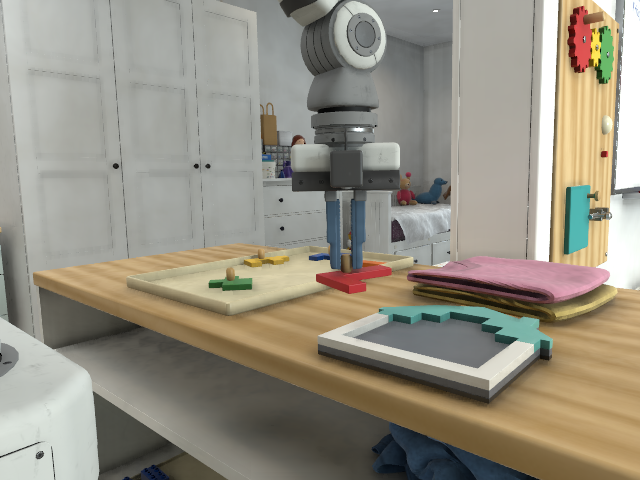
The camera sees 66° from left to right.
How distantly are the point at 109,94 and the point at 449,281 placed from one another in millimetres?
2484

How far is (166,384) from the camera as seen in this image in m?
0.78

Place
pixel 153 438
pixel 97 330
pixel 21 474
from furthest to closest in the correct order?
pixel 153 438
pixel 97 330
pixel 21 474

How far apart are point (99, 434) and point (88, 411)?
0.81m

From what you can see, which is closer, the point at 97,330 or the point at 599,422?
the point at 599,422

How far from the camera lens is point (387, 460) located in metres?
0.53

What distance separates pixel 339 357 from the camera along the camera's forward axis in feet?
1.45

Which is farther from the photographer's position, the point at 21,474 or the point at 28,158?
the point at 28,158

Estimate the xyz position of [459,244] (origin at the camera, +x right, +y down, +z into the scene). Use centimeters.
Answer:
(24.8, 0.8, 87.2)

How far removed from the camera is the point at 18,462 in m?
0.28

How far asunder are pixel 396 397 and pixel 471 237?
53.5 cm

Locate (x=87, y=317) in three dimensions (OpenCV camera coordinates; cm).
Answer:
(-47.4, 15.8, 100.2)

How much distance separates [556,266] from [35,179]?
2.42 meters

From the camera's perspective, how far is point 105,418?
1045 millimetres

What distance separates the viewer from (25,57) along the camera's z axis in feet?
7.53

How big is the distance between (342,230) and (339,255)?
12.011 ft

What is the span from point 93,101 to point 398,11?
3093 mm

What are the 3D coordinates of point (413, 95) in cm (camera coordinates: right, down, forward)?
(109.2, -168.7, 573.5)

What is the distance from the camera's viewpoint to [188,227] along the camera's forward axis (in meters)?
3.01

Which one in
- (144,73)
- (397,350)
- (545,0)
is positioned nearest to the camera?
(397,350)

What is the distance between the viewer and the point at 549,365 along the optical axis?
1.397ft

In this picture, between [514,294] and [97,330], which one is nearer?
[514,294]

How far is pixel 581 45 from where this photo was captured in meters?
0.84
